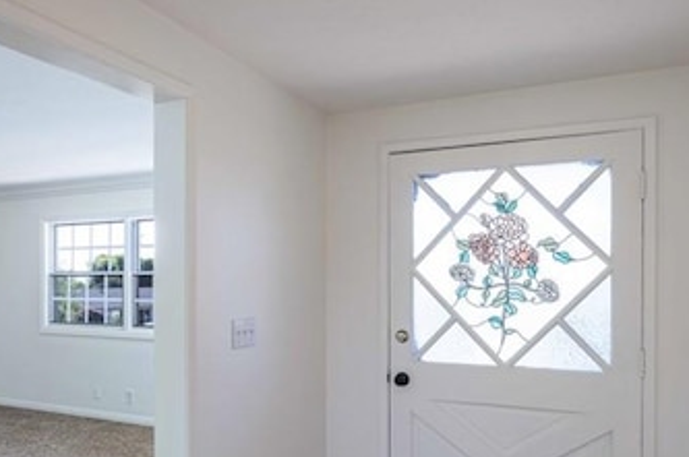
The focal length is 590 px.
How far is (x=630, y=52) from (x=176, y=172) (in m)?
1.81

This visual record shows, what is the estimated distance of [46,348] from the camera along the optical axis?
610cm

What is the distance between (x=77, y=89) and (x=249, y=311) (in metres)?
1.72

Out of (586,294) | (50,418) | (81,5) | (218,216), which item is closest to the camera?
(81,5)

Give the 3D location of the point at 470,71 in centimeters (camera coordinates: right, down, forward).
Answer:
(52, -65, 264)

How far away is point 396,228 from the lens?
3.04 m

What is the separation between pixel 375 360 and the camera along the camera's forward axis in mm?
3012

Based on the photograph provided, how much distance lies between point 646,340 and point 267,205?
172cm

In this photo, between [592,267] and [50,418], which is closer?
[592,267]

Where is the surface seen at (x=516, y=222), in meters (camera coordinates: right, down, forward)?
(0.79, -0.01, 2.84)

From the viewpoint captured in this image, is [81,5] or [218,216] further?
[218,216]

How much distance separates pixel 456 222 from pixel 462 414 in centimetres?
93

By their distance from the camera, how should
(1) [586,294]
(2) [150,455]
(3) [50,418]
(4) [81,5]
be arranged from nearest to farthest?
(4) [81,5]
(1) [586,294]
(2) [150,455]
(3) [50,418]

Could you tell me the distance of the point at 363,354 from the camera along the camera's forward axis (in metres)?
3.04

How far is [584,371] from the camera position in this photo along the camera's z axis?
8.76ft

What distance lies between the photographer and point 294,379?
2794mm

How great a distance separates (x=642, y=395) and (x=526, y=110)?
1.36 meters

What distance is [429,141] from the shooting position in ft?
9.89

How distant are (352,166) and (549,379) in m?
1.42

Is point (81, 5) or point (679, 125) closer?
point (81, 5)

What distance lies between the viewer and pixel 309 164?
120 inches

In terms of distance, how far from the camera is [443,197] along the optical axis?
2983 millimetres

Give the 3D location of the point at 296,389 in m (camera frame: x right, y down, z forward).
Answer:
(-0.23, 0.79, 2.81)
